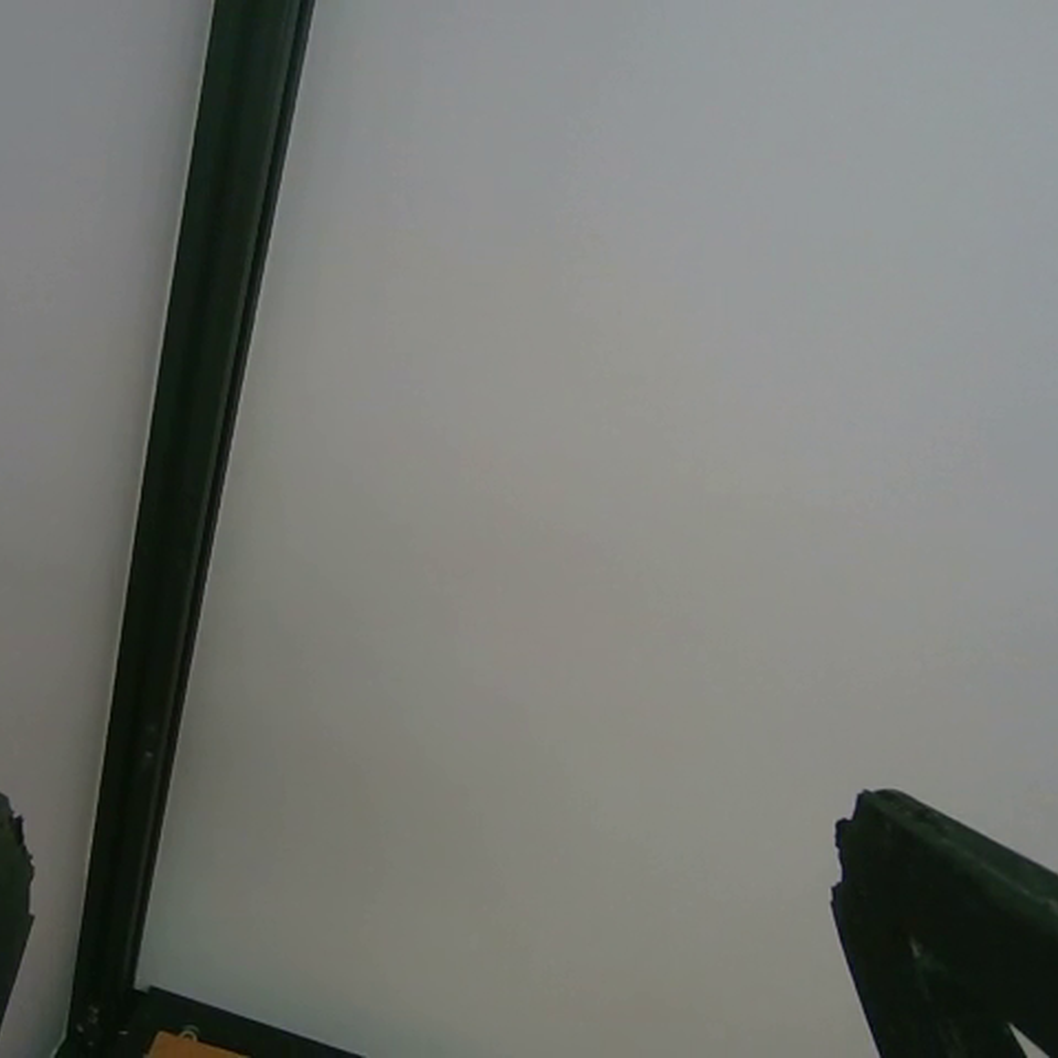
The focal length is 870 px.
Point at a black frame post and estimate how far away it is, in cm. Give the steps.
Pixel: (192, 510)
Opposite edges: (137, 520), (213, 532)
Size in the image = sqrt((213 - 137)**2 + (532 - 520)**2) = 77 px
True size ~ 3.7 cm
Distance = focal length * true size / size in the image = 870 * 3.7 / 77 = 41.8 cm
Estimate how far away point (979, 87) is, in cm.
33.6
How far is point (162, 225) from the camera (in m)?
0.359
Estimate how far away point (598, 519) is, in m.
0.407
